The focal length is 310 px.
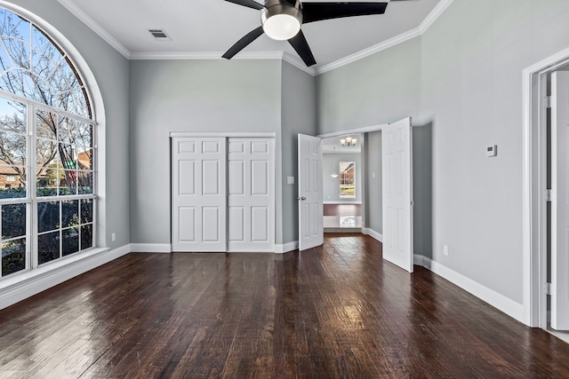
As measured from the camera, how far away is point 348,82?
550 cm

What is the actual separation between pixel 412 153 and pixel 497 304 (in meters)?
2.09

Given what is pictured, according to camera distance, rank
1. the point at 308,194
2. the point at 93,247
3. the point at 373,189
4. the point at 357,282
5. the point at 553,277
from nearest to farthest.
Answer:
the point at 553,277
the point at 357,282
the point at 93,247
the point at 308,194
the point at 373,189

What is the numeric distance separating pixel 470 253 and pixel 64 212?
16.4 feet

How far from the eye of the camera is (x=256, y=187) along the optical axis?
213 inches

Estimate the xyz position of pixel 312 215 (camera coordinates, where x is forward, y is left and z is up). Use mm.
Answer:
(5723, -521, -479)

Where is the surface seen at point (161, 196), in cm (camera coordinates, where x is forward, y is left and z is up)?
(534, 214, -12)

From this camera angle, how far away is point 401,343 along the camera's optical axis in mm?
2270

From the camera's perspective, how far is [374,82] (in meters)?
5.09

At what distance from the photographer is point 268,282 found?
371 cm

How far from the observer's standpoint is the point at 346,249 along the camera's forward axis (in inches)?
221

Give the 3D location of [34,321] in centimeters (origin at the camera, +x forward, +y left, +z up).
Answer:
(265, 216, -114)

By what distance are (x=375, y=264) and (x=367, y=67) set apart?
325 centimetres

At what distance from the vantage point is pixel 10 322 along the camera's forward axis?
2.63 metres

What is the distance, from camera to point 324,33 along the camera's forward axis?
457cm

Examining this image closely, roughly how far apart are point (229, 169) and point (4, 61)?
312 cm

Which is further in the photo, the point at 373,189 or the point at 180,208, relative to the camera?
the point at 373,189

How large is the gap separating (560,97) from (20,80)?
512 cm

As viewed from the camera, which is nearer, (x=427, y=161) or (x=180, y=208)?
(x=427, y=161)

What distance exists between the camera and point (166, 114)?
5.34 metres

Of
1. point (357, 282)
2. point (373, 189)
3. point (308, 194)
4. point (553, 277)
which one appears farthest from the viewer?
point (373, 189)

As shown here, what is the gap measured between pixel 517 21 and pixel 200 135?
174 inches

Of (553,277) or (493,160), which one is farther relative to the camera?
(493,160)
